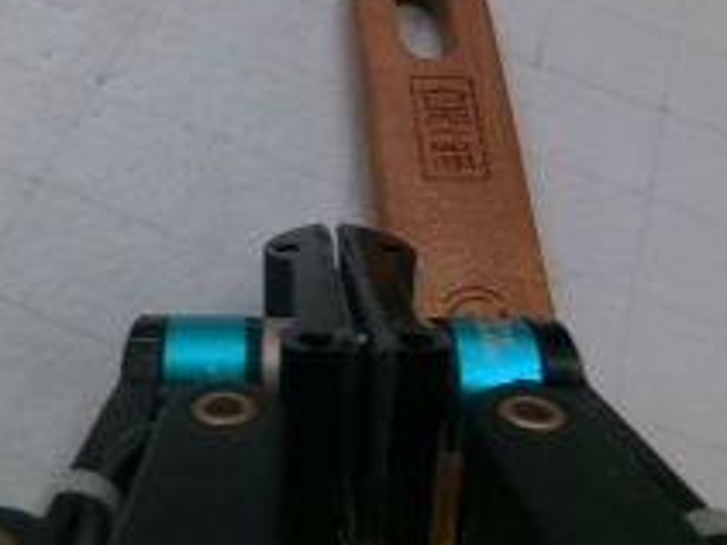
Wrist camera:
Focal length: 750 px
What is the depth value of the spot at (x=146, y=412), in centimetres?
7.3 centimetres
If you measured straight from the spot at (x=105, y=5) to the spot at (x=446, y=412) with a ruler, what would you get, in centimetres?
10.0 centimetres
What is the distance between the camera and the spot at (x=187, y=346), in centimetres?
7.7 centimetres
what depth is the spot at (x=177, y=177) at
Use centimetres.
12.0 centimetres
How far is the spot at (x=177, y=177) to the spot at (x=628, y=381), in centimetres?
7.8 centimetres
